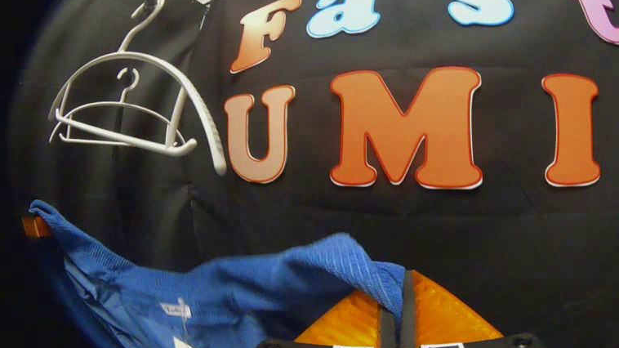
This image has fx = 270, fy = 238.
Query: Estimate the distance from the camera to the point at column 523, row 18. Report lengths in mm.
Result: approx. 354 millimeters
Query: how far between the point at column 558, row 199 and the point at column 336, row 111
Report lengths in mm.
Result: approx. 574 millimeters
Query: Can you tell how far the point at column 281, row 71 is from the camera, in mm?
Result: approx. 732 millimeters
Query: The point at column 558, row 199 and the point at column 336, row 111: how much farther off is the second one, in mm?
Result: approx. 277 millimeters
